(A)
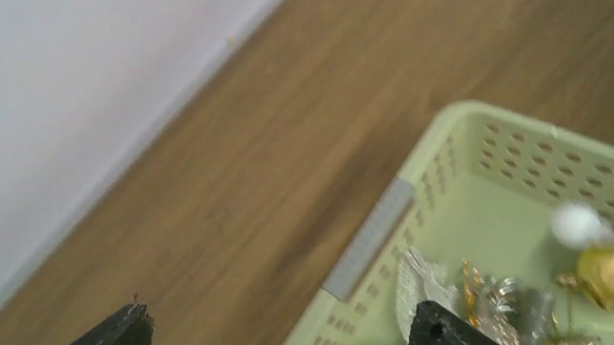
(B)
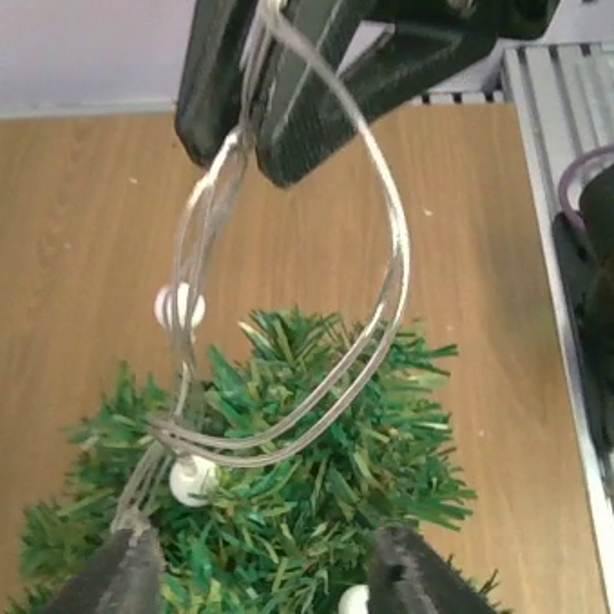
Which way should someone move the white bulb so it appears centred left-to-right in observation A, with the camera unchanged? Left.
